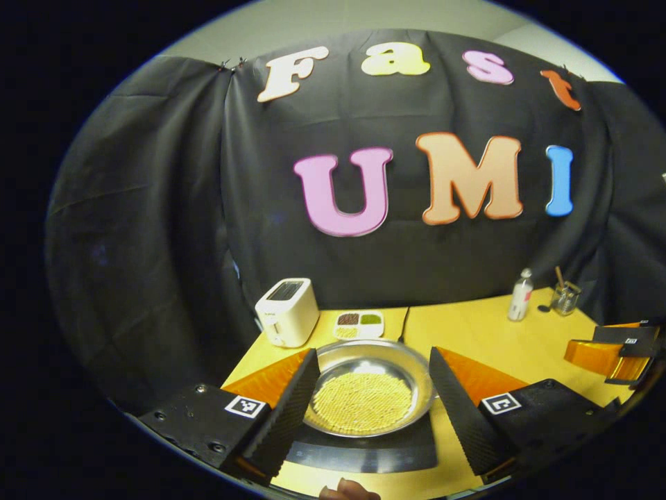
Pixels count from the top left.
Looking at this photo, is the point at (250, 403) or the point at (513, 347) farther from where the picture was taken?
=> the point at (513, 347)
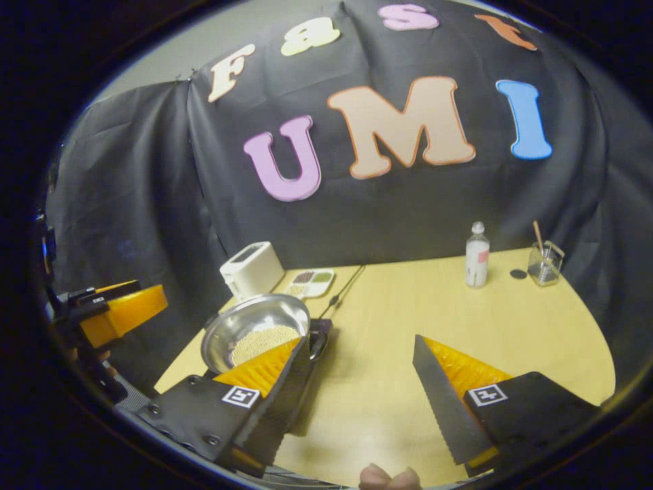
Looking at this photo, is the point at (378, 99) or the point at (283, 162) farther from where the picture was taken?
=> the point at (283, 162)
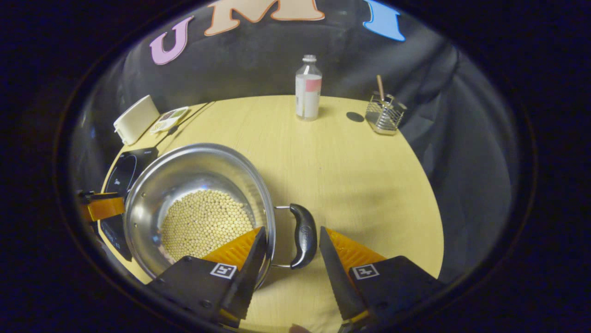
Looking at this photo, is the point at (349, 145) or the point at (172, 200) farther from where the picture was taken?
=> the point at (349, 145)
